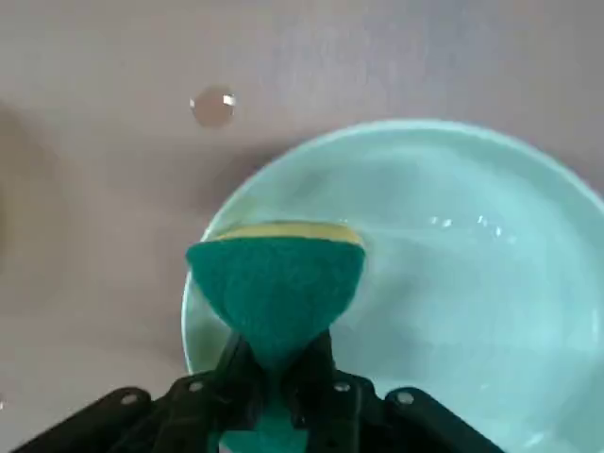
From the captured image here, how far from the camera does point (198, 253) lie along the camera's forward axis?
0.12 metres

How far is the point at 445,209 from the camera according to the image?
0.14 meters

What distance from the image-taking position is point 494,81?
0.13 m

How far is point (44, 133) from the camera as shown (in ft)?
0.54

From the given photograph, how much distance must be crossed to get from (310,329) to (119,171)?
0.372 feet

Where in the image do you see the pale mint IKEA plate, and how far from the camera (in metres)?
(453, 283), 0.153 metres

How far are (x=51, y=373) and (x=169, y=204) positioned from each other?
12.6 centimetres

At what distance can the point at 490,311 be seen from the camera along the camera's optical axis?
15.3cm

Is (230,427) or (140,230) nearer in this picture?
(230,427)

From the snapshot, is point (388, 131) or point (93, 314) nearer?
point (388, 131)

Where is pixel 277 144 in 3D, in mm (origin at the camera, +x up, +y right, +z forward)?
(36, -11, 152)

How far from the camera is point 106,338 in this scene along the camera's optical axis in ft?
0.62

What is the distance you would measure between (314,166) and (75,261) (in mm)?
131

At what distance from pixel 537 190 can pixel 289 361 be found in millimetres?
108

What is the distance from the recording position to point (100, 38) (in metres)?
0.15

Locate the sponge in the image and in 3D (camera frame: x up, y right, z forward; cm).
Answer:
[275,283], at (-1.8, -1.0, 12.1)

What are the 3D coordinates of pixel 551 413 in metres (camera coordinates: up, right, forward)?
(-0.078, 0.105, 0.155)

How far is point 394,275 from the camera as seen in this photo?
0.16 meters

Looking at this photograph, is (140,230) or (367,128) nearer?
(367,128)
